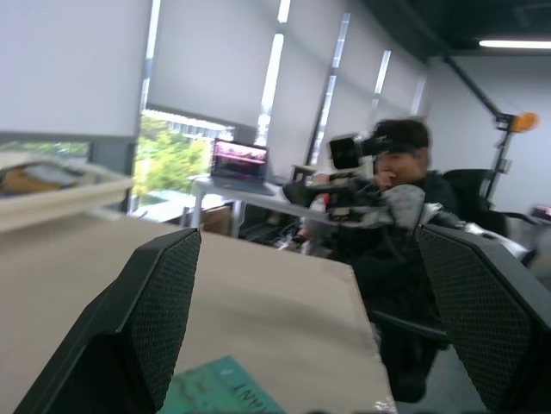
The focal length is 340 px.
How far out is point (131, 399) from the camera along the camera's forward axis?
6.4 centimetres

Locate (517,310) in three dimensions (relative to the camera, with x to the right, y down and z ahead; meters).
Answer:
(0.045, 0.019, 0.062)

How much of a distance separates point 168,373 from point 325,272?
520mm

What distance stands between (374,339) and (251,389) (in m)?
0.208

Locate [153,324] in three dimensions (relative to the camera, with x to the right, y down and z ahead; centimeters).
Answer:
(-2.5, 2.4, 6.9)

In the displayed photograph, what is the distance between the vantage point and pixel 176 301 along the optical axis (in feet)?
0.272

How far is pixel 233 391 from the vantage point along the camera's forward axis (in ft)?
0.855

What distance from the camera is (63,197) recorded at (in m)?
0.493

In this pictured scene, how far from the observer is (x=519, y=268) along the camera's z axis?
0.070m

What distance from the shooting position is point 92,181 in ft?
1.950

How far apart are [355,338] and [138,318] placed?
391 mm

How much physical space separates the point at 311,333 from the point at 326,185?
0.583 ft

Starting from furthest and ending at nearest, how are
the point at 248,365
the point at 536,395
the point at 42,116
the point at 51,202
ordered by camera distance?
the point at 42,116 → the point at 51,202 → the point at 248,365 → the point at 536,395

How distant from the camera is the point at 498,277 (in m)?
0.068

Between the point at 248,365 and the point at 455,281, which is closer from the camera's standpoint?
the point at 455,281

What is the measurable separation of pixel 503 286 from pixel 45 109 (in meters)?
1.137

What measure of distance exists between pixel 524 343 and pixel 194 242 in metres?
0.080

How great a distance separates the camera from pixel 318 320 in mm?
424

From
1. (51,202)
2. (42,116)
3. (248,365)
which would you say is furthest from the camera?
(42,116)

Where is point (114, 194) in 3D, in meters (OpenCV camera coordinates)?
(-0.308, -0.027, 0.643)

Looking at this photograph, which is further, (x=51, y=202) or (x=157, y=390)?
(x=51, y=202)

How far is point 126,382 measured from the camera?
0.204ft
